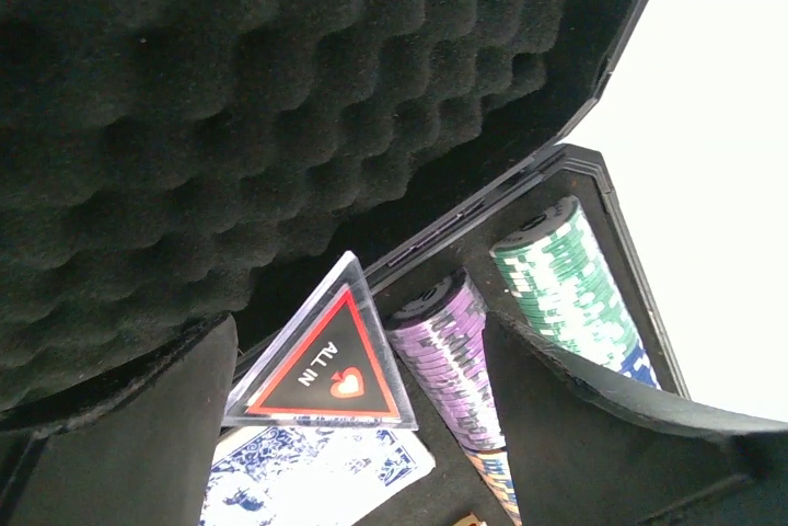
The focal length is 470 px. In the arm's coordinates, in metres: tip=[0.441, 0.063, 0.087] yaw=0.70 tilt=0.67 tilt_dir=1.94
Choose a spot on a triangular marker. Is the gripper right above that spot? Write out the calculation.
Triangular marker: pixel (326, 366)
Going straight down, the gripper lands at: (353, 312)
Offset right in the image ≈ -0.010 m
Offset up in the image ≈ -0.019 m
Image right, in the arm's axes = (cos(yaw), sin(yaw)) = (cos(0.70), sin(0.70)) = (0.765, 0.644)
Image up, in the arm's axes = (-sin(yaw), cos(yaw)) = (-0.644, 0.765)
Move = offset right × image right + offset up × image up = -0.010 × (0.765, 0.644) + (-0.019) × (-0.644, 0.765) = (0.005, -0.021) m
New position = tip + move = (0.441, 0.063) + (0.005, -0.021) = (0.446, 0.042) m
Distance to move = √(0.005² + (-0.021)²) = 0.022 m
Lined up (within 0.02 m)? 0.022 ≥ 0.02, so no
